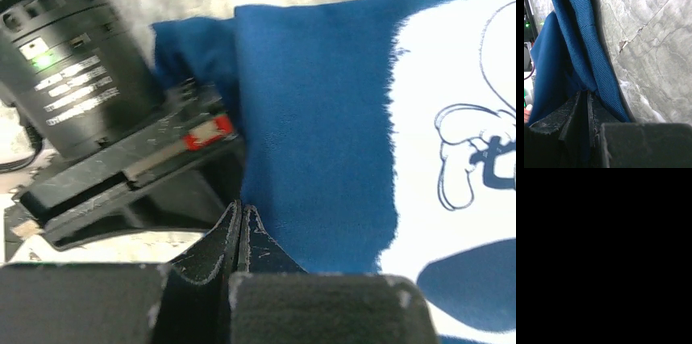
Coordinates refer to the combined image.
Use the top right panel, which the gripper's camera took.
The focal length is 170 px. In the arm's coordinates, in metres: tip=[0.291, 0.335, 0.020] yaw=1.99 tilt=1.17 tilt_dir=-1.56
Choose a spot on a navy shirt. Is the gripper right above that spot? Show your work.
Navy shirt: pixel (579, 36)
Going straight down, the gripper lands at: (584, 94)
Error right in the picture ≈ -0.005 m
Error up in the picture ≈ 0.051 m
Picture right, in the arm's axes = (cos(yaw), sin(yaw)) = (cos(1.99), sin(1.99)) = (-0.407, 0.913)
Picture up, in the arm's axes = (-sin(yaw), cos(yaw)) = (-0.913, -0.407)
Move = error right × picture right + error up × picture up = -0.005 × (-0.407, 0.913) + 0.051 × (-0.913, -0.407) = (-0.045, -0.025) m
Goal = tip + move = (0.291, 0.335) + (-0.045, -0.025) = (0.246, 0.310) m
Length of the move = √((-0.045)² + (-0.025)²) = 0.051 m
Lined up (within 0.02 m)? 0.051 ≥ 0.02, so no
